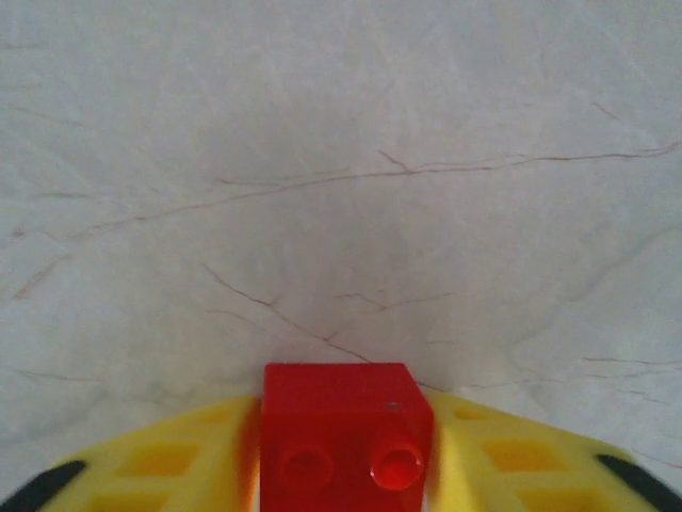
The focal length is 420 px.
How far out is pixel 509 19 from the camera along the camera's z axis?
81 mm

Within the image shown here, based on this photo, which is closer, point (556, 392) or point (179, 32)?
point (179, 32)

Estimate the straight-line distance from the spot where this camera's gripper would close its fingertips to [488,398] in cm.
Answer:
3.6

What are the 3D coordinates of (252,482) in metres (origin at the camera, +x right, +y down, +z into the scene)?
(-0.017, 0.045, 0.083)

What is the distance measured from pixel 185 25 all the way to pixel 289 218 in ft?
0.130

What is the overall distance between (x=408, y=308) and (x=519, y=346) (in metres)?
0.029

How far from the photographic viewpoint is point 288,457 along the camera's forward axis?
0.070 m

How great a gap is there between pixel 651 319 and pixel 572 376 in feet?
0.076

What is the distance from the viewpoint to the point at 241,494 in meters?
0.075

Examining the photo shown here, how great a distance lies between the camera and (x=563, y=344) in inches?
3.86

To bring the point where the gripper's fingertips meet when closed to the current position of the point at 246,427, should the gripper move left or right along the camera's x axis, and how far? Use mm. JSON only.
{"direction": "left", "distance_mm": 17}

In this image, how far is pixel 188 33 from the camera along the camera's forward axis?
7.5 cm

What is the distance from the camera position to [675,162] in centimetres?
9.2

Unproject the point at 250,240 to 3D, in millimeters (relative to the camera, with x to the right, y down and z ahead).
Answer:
(-17, -3, 84)

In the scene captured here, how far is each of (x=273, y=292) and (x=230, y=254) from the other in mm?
12

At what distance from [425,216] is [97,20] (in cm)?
7.1

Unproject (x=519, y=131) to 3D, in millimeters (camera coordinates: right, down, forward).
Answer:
(38, -26, 86)

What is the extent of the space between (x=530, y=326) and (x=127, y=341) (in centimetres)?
8.8

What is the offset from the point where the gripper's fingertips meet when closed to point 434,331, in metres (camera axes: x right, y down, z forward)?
(0.021, -0.019, 0.001)

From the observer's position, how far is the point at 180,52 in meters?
0.076

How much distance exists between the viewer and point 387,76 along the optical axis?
8.1 cm

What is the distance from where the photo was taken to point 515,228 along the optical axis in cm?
9.1

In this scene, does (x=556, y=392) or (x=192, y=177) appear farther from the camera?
(x=556, y=392)
